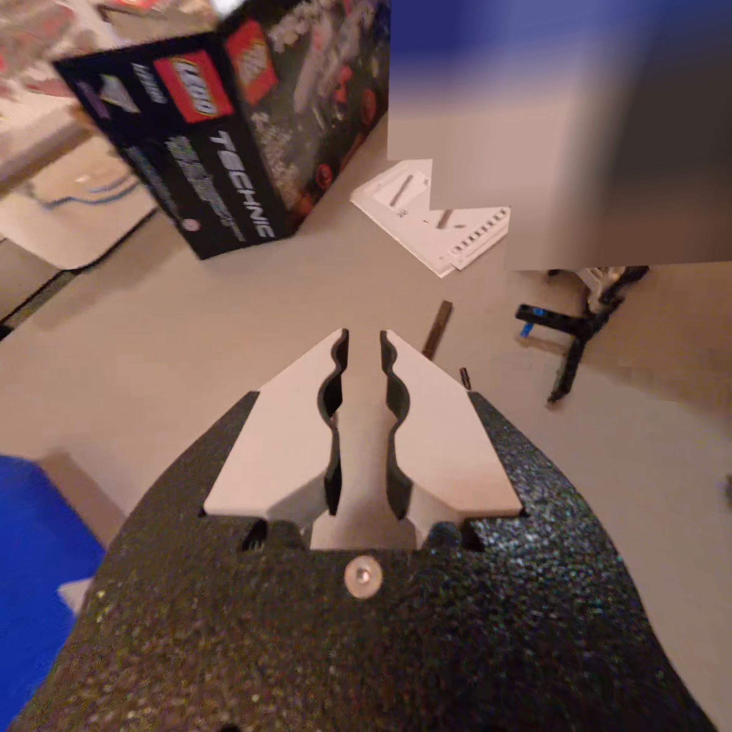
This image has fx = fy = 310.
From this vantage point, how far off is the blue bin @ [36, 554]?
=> It's roughly 15.1 centimetres from the lens.
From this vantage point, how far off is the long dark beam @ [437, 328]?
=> It's roughly 23.5 centimetres from the lens.
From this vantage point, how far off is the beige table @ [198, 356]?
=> It's roughly 24.6 centimetres from the lens.
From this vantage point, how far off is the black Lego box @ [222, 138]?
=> It's roughly 20.5 centimetres from the lens.
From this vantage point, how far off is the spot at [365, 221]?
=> It's roughly 28.9 centimetres from the lens.
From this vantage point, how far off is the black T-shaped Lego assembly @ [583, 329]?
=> It's roughly 18.7 centimetres from the lens.
